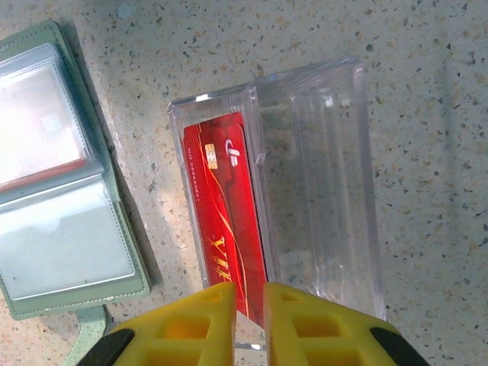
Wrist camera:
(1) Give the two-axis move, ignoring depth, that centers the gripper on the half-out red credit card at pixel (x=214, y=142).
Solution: Shift it 0.014 meters left and 0.034 meters up.
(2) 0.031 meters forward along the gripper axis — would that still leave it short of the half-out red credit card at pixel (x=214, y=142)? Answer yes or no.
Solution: yes
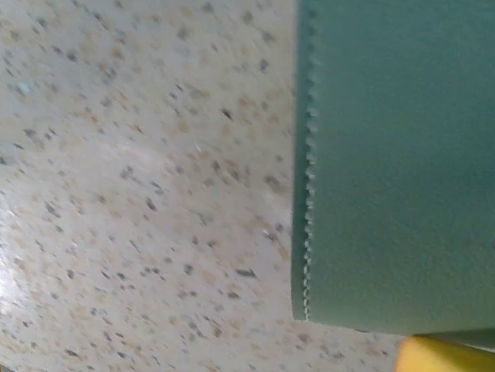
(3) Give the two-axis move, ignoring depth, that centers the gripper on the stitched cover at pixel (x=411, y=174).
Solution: Shift it 0.041 meters right and 0.042 meters up.
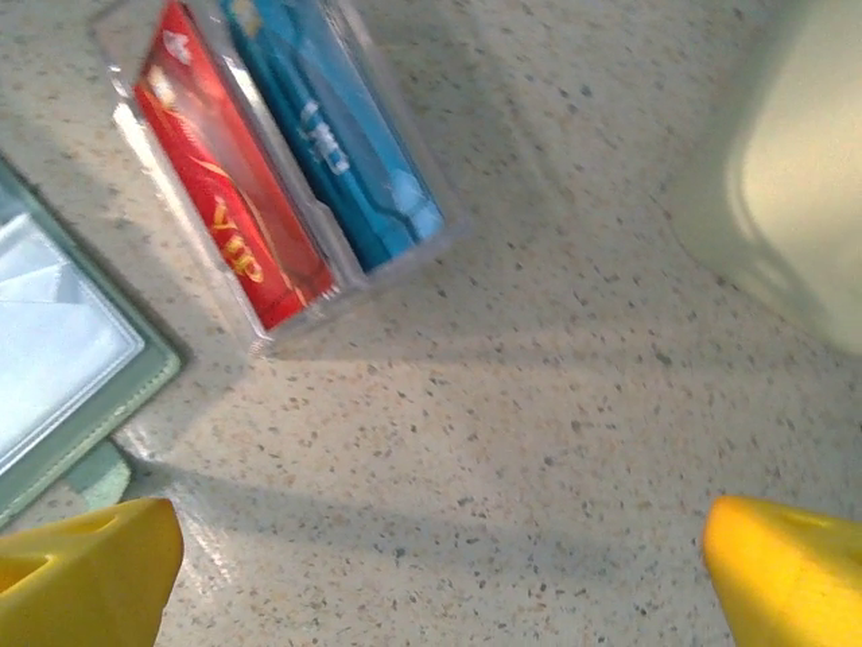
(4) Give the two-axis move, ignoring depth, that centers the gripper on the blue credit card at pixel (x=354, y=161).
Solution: Shift it 0.024 meters left and 0.049 meters up.
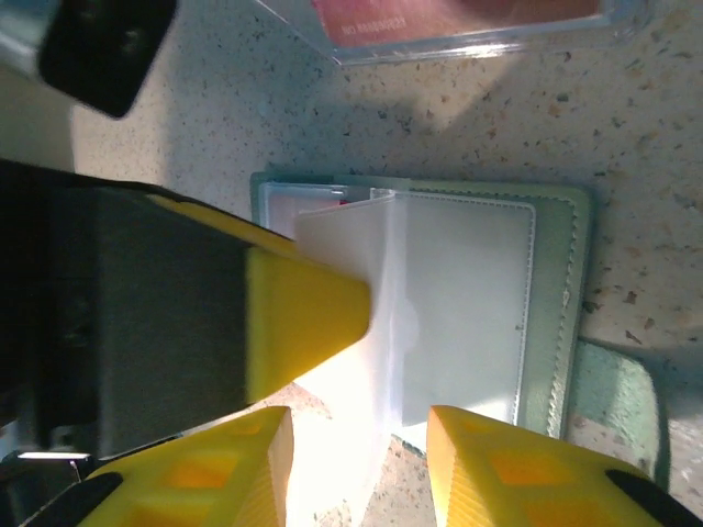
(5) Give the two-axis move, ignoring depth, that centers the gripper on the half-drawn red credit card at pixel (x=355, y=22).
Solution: Shift it 0.001 meters left and 0.083 meters up.
